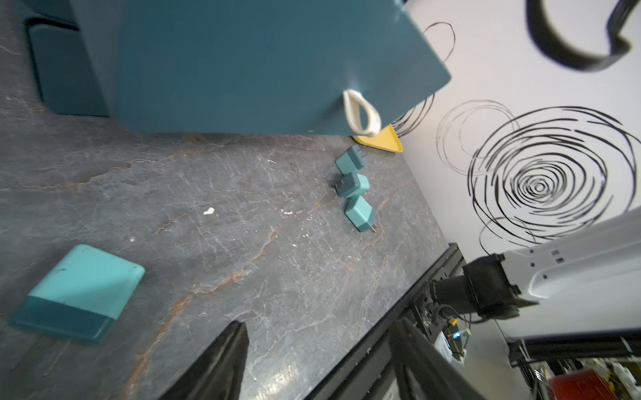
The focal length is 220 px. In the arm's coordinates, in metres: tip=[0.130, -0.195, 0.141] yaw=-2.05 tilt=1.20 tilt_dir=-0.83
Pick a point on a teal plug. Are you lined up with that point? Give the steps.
Teal plug: at (359, 211)
Going straight down, the gripper lands at: (206, 345)
Offset right in the picture ≈ 0.185 m
Offset up in the picture ≈ 0.180 m
Picture right, in the arm's axes = (cos(yaw), sin(yaw)) = (cos(-2.05), sin(-2.05)) = (-0.461, -0.887)
Picture up, in the arm's axes = (-sin(yaw), cos(yaw)) = (0.887, -0.461)
Move = offset right * picture right + offset up * picture up = 0.185 * (-0.461, -0.887) + 0.180 * (0.887, -0.461) = (0.074, -0.247) m
Target = tip + move = (0.130, -0.195) + (0.074, -0.247) = (0.204, -0.442) m
Length of the move = sqrt(0.074^2 + (-0.247)^2) = 0.258 m
Lined up (within 0.02 m)? 0.258 >= 0.02, so no
